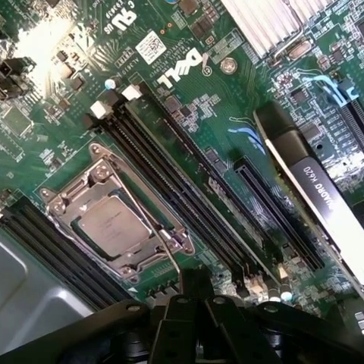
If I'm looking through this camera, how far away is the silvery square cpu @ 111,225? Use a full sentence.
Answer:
In this image, the depth of the silvery square cpu @ 111,225 is roughly 20.5 centimetres.
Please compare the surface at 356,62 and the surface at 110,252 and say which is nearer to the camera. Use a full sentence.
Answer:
Comparing how far the surface at 356,62 and the surface at 110,252 are from the camera, the nearer is the surface at 356,62.
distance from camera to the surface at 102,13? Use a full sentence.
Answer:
Looking through the camera, the surface at 102,13 is about 15.2 centimetres away.
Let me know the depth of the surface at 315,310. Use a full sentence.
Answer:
Along the camera's viewing axis, the surface at 315,310 is 22.5 centimetres out.
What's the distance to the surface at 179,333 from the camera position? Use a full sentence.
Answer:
From where the picture was taken, the surface at 179,333 is about 8.2 centimetres away.
